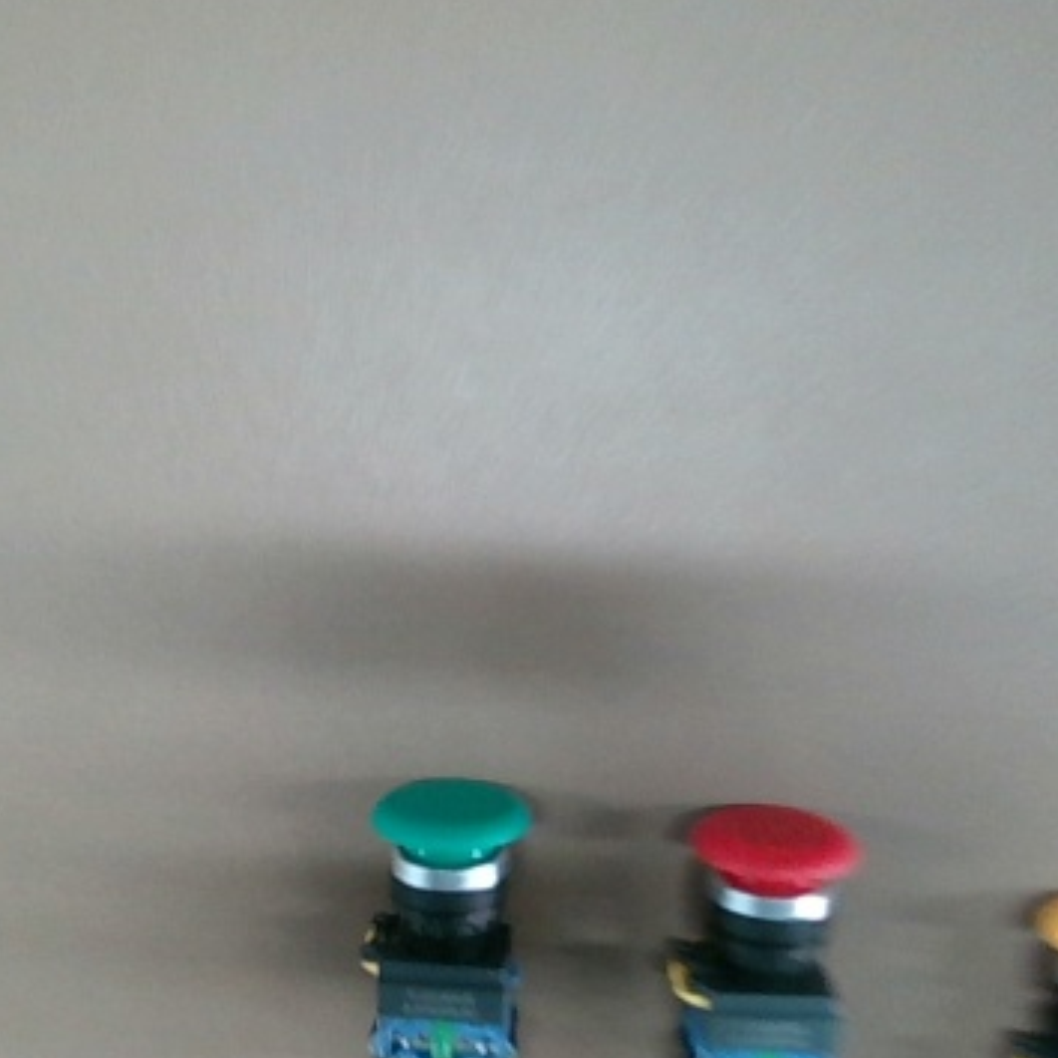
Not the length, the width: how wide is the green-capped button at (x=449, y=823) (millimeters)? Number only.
37
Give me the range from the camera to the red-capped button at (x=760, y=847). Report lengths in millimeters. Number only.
275
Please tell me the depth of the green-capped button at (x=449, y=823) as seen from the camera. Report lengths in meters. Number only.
0.277
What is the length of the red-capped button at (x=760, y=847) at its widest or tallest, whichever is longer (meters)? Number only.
0.038
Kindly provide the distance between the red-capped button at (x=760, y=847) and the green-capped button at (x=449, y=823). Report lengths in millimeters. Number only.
74
